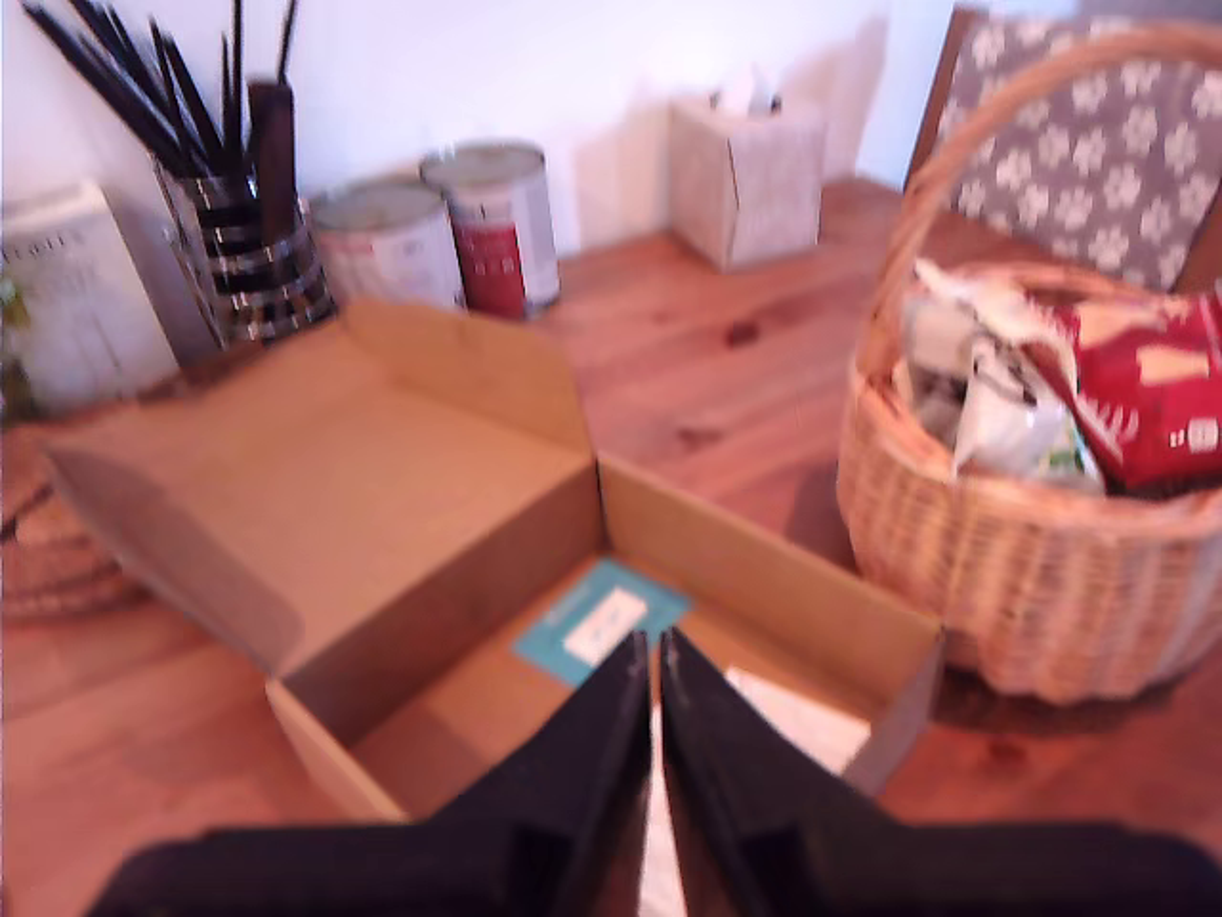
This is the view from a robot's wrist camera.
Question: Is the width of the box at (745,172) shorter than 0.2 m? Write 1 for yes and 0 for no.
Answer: 1

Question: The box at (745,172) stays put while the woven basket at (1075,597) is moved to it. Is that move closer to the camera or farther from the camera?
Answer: farther

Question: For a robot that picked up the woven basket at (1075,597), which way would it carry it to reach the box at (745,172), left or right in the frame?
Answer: left

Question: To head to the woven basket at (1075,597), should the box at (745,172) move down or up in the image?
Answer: down

